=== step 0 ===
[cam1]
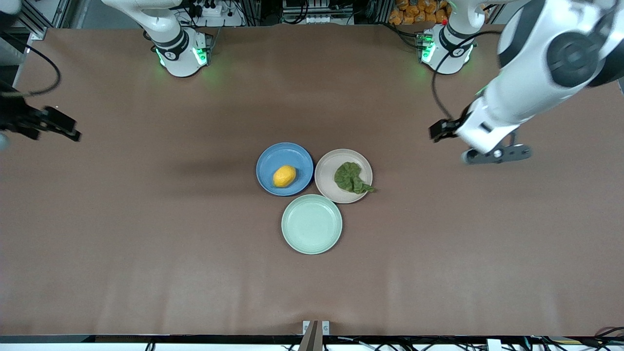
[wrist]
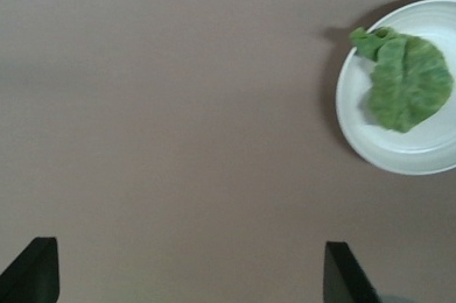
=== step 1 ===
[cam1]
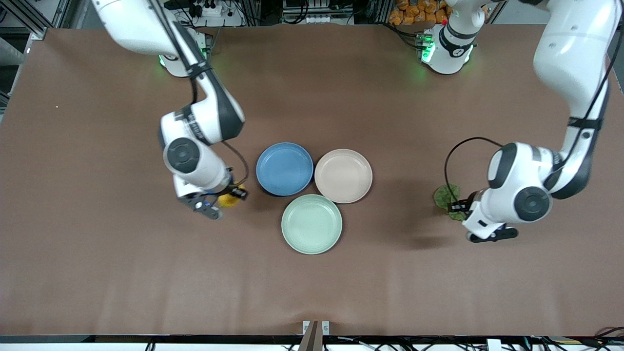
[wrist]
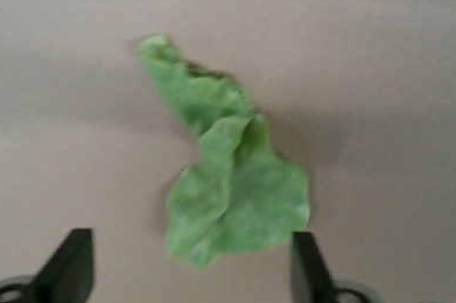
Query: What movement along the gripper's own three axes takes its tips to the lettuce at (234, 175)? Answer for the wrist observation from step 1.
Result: Right: 0.7 in, up: 0.3 in, forward: 3.7 in.
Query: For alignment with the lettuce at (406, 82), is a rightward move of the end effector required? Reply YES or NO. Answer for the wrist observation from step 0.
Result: YES.
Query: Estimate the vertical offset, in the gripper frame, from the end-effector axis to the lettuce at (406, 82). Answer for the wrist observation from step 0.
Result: Up: 1.8 in.
